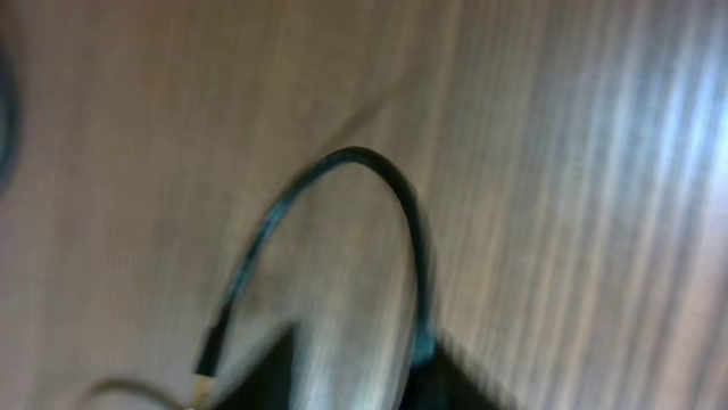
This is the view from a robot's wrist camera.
Q: Measure the straight-line distance from the surface at (562,81) to the surface at (673,178). Report lengths in millimeters.
A: The segment joining the surface at (562,81) and the surface at (673,178) has a length of 57 mm.
Q: Estimate how far from the lens the surface at (562,81) is. Report lengths in millimeters.
A: By my estimate, the surface at (562,81) is 147 mm from the camera.
Q: depth of the surface at (52,270)
Report lengths in millimeters.
A: The estimated depth of the surface at (52,270) from the camera is 191 mm.
Q: Let me know the depth of the surface at (726,103). Report lengths in millimeters.
A: In this image, the depth of the surface at (726,103) is roughly 138 mm.
